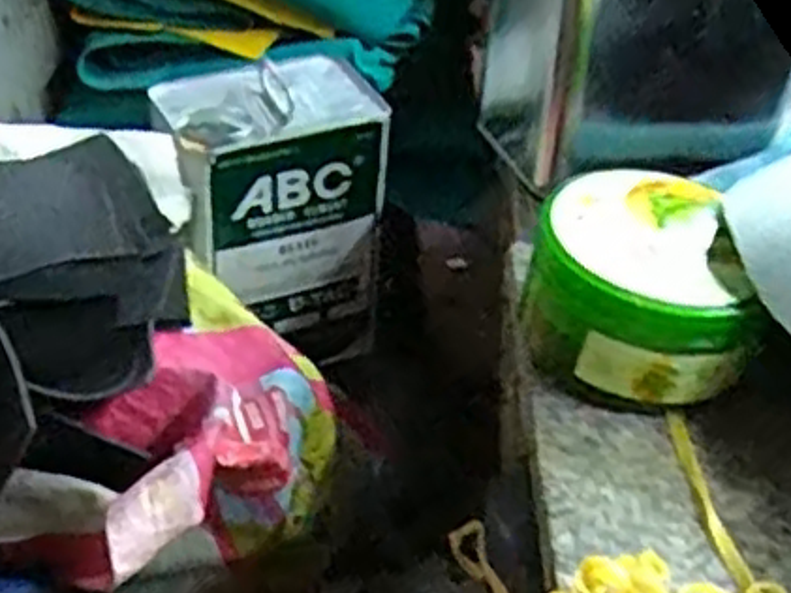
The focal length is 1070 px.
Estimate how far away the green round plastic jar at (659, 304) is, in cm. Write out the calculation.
Edges: (521, 317), (769, 319)
Physical size ≈ 10.9 cm
Size in pixels = √((769 − 521)² + (319 − 317)²) = 248 px
Depth = focal length × physical size ÷ size in pixels = 1070 × 10.9 ÷ 248 = 47.0 cm
